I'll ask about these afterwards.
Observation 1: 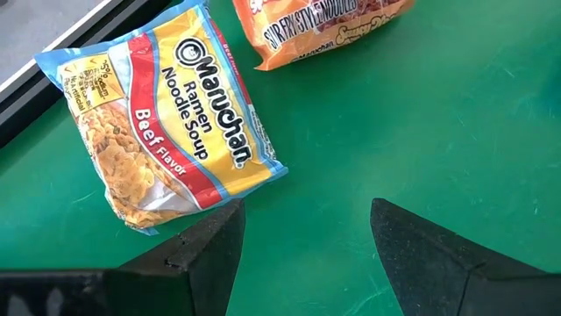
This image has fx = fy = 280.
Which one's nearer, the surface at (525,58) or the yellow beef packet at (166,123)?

the yellow beef packet at (166,123)

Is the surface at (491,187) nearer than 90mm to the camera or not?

no

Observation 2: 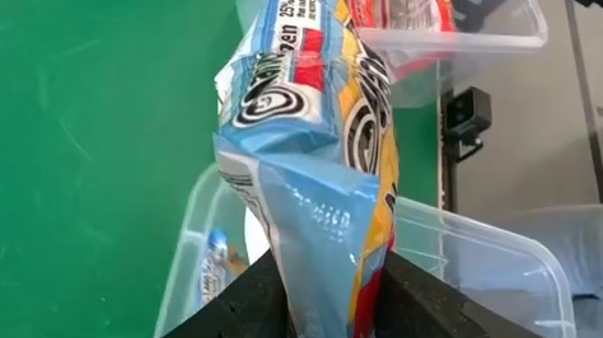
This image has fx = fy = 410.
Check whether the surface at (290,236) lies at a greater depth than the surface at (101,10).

no

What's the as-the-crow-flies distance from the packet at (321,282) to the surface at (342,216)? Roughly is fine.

approx. 14mm

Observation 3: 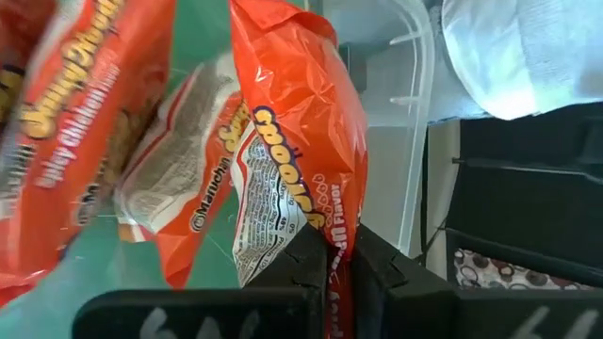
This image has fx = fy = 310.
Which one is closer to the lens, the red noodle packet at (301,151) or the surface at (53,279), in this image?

the red noodle packet at (301,151)

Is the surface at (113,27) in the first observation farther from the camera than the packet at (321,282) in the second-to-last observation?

yes

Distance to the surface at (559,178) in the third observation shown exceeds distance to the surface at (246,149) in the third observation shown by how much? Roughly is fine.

approx. 1164mm

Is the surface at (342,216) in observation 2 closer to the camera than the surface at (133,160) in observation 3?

yes

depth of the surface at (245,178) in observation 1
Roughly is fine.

approx. 195mm

